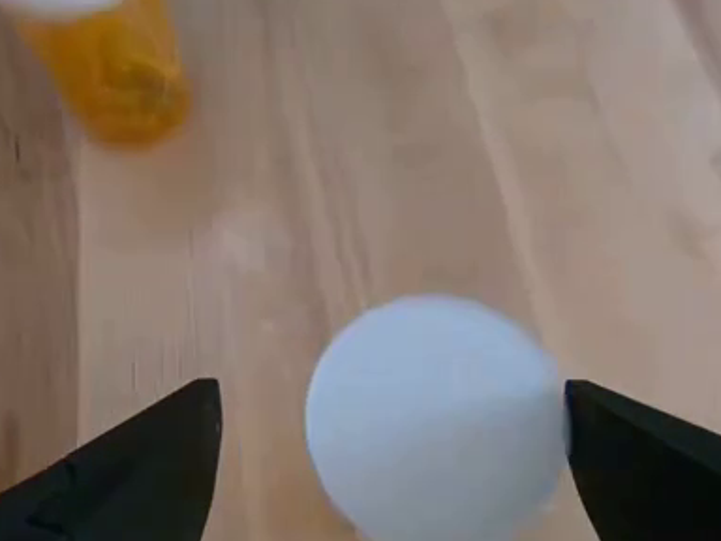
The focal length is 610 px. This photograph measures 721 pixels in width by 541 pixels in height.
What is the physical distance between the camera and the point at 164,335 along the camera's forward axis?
0.575 ft

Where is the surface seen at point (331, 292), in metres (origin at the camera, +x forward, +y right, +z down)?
(0.183, -0.009, 0.007)

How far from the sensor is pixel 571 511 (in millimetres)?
158

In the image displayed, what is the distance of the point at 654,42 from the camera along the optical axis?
0.23 metres

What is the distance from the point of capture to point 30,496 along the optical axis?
63 mm

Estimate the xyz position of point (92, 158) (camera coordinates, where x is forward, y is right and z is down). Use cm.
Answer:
(20.1, -8.9, -3.7)

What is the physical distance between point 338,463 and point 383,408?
0.039 ft

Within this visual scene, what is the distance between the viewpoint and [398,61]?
22.3 centimetres

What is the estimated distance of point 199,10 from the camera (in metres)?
0.23

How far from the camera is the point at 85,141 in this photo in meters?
0.20

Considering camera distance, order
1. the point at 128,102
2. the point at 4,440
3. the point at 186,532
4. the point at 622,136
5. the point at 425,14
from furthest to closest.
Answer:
1. the point at 425,14
2. the point at 622,136
3. the point at 128,102
4. the point at 4,440
5. the point at 186,532

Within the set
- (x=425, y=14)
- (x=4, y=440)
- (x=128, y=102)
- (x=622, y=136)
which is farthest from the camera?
(x=425, y=14)

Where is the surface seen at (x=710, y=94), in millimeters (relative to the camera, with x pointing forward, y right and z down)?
(220, 124, -62)

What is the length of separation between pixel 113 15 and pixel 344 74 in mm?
86

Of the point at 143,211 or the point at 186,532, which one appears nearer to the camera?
the point at 186,532

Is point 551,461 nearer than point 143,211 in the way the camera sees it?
Yes

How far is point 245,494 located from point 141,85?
0.12 m

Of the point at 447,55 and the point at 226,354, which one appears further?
the point at 447,55

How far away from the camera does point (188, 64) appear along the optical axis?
0.721 feet

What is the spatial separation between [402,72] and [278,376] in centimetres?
11.9

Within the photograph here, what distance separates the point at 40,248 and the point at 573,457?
164 millimetres

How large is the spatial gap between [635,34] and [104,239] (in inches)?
7.98

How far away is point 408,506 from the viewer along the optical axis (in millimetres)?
95
